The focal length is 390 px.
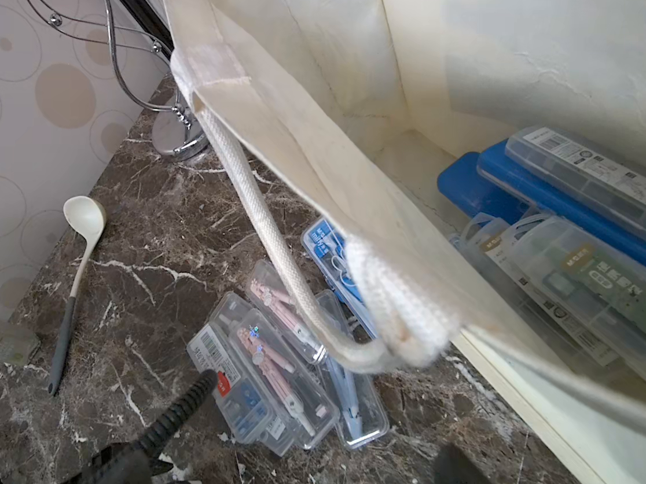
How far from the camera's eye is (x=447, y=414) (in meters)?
0.34

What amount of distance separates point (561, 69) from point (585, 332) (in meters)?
0.17

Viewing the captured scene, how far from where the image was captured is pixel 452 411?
33.4 centimetres

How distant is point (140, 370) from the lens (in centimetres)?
47.3

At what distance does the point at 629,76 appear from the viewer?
0.25 m

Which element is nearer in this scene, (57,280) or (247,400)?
(247,400)

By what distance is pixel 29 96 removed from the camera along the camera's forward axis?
0.63 m

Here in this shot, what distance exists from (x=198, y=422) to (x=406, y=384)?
0.756 ft

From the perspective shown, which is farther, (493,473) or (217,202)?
(217,202)

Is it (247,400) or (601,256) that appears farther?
(247,400)

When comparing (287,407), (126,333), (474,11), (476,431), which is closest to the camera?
(474,11)

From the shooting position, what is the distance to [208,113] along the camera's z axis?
0.22 metres

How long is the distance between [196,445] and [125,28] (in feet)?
2.39

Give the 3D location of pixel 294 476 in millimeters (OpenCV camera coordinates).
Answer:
(-28, 204, 357)

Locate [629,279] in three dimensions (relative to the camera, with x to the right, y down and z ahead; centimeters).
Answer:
(18.4, 2.2, 25.2)

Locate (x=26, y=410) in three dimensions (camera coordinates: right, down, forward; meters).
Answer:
(-0.427, 0.227, 0.518)

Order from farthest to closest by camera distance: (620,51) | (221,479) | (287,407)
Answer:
1. (221,479)
2. (287,407)
3. (620,51)

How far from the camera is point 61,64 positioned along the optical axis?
65.7cm

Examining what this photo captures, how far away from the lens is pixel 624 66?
251mm

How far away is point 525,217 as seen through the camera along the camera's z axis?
1.032 feet

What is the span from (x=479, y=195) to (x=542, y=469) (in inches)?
8.03

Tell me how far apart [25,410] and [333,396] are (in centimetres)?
47.9

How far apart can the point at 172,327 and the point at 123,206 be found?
26.0cm
